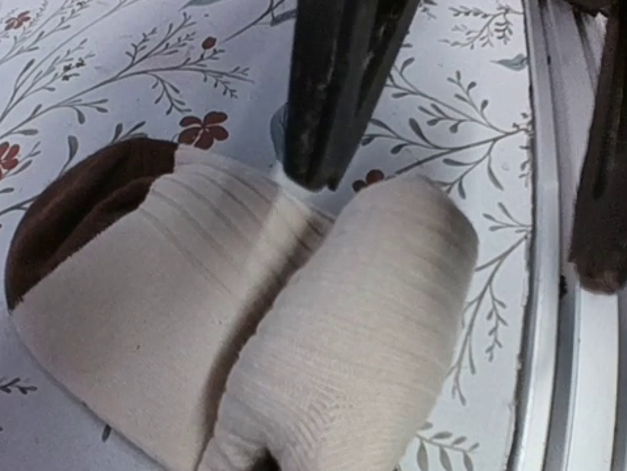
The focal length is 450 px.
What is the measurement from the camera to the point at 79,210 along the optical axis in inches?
4.24

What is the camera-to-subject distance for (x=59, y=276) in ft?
0.320

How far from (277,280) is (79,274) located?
0.163 feet

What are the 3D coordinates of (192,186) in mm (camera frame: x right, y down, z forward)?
(-31, -12, 111)

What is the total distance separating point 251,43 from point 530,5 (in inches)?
7.42

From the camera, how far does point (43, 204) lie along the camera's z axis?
0.348 feet

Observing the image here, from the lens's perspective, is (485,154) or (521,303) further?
(485,154)

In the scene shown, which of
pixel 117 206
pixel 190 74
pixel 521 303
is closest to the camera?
pixel 117 206

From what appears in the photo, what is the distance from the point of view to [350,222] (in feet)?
0.302

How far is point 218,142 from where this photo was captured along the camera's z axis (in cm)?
14.4

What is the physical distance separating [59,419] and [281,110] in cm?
12.1

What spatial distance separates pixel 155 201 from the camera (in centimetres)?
10.7

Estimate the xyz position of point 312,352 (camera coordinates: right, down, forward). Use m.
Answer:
(0.000, 0.020, 0.076)

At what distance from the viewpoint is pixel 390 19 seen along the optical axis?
3.30 inches

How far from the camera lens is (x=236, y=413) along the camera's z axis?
0.079 m

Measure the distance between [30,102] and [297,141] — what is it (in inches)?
5.34

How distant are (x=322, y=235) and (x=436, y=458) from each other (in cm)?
6.9

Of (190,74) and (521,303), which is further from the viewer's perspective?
(190,74)

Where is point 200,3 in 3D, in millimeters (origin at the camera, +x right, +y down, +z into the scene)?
(-52, -105, 181)

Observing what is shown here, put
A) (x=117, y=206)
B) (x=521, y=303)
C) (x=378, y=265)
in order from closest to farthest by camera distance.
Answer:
1. (x=378, y=265)
2. (x=117, y=206)
3. (x=521, y=303)

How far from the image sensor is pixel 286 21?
0.595 feet

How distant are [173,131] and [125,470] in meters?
0.105
